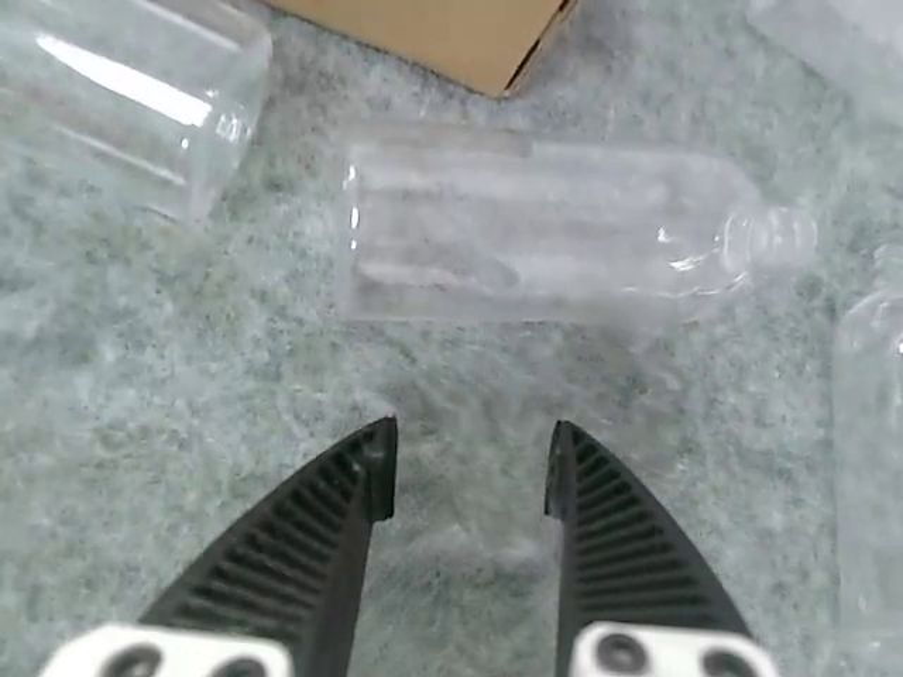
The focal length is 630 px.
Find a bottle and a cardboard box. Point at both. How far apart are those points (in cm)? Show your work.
Bottle: at (471, 226), depth: about 16.2 cm
Cardboard box: at (484, 43), depth: about 15.1 cm
Offset in the image plane: about 4.1 cm
Depth offset = 16.2 - 15.1 = 1.1 cm
Straight-line distance = sqrt(offset in the image plane^2 + depth offset^2) = sqrt(4.1^2 + 1.1^2) = 4.2 cm
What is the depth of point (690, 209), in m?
0.18
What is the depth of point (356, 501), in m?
0.11
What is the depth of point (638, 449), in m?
0.16
